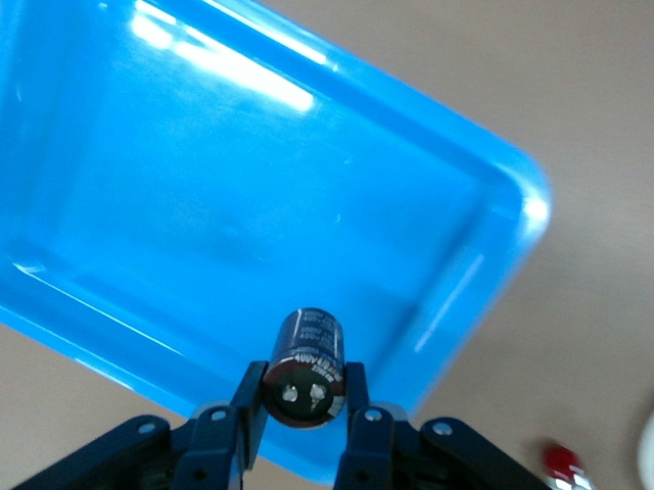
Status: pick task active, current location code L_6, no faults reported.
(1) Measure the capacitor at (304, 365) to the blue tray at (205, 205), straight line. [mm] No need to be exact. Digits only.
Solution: 169
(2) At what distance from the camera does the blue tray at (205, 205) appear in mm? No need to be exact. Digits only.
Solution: 272
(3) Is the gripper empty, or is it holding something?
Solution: The gripper is holding an object between its two fingers.
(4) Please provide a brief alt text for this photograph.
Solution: Robot gripper holding a capacitor over a blue tray
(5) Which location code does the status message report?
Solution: The status message reports location code L_6.
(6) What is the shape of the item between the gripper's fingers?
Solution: The item is cylindrical.
